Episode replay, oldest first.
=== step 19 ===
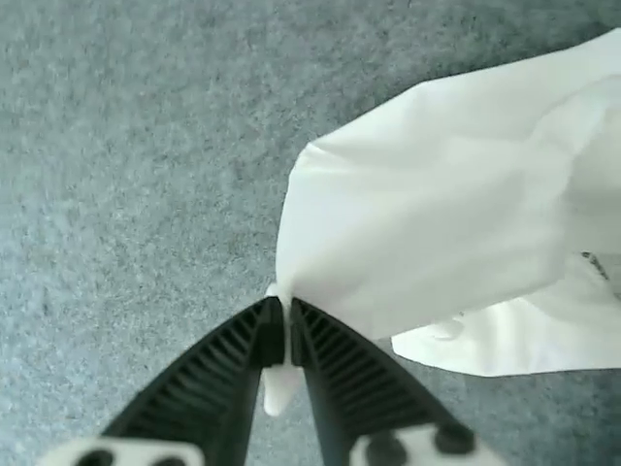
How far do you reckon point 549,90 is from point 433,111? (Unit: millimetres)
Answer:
52
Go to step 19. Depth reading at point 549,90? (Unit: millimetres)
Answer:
198
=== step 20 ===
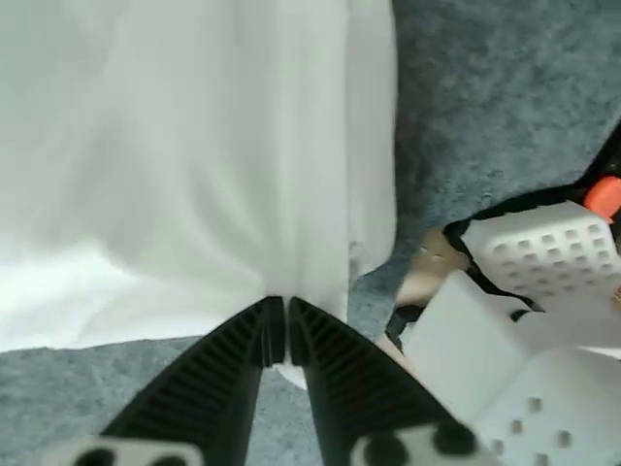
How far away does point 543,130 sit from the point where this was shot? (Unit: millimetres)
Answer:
174
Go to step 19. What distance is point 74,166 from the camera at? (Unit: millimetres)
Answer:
312
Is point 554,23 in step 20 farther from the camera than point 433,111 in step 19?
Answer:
No.
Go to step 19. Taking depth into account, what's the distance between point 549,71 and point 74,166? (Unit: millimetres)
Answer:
300
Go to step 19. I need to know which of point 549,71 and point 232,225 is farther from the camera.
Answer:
point 232,225
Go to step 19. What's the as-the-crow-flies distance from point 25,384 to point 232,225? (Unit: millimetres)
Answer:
205
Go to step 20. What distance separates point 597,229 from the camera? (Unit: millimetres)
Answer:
180
